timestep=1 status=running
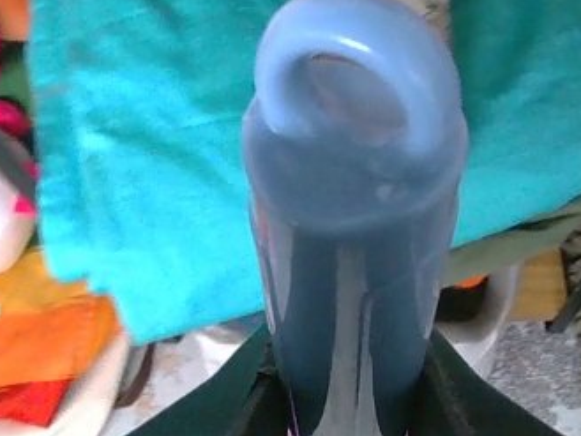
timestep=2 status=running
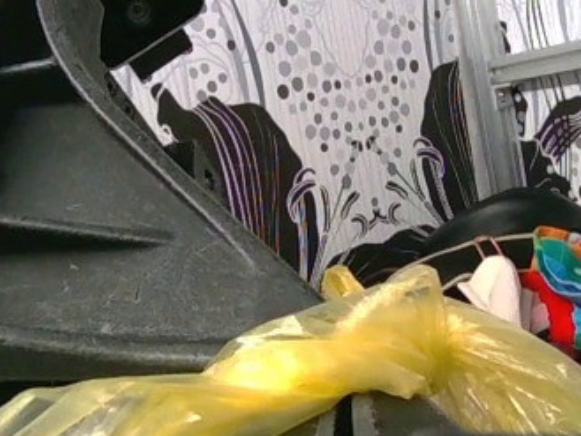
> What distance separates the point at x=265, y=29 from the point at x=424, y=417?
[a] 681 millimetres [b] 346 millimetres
a
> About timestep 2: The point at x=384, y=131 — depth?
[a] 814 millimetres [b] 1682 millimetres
a
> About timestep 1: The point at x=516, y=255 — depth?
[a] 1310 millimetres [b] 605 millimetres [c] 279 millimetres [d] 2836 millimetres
c
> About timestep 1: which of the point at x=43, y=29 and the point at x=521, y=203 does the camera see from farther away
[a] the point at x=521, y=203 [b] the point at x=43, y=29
b
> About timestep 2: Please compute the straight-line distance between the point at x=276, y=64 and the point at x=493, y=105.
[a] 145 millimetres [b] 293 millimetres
b
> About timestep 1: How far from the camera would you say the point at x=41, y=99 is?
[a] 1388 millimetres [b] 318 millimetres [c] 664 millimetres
b
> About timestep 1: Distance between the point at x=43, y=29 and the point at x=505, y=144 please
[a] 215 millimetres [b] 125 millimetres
a
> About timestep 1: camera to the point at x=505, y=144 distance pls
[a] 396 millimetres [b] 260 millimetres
b
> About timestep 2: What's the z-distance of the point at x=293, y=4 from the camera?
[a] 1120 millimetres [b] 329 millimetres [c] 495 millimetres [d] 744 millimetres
d
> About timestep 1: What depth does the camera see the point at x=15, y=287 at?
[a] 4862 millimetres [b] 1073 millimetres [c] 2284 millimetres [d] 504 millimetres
d
